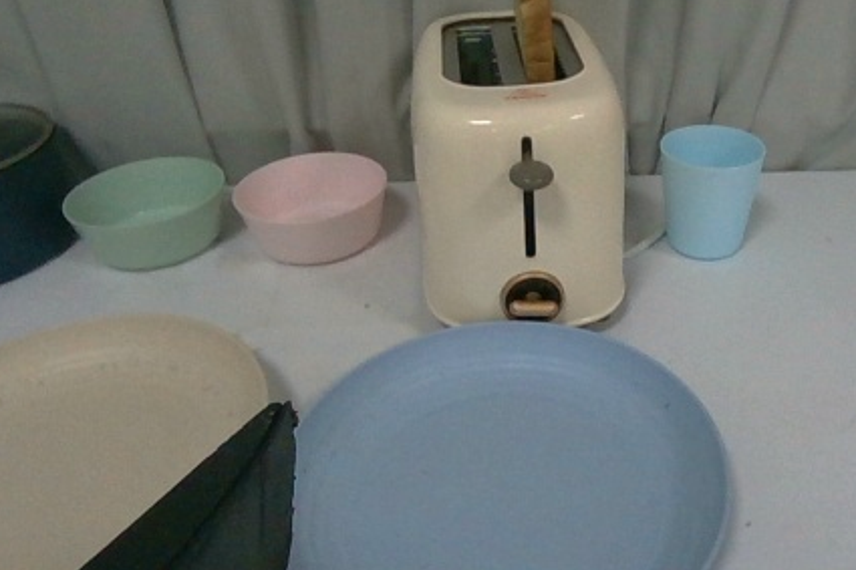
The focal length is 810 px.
The blue plate at 514,498: how far above or below the gripper axis, as the wrist camera sees it? (in cm) A rough figure will do.
down 26 centimetres
How far to go forward till I'm level with the blue plate at 514,498? (in cm) A rough figure will do.
21 centimetres
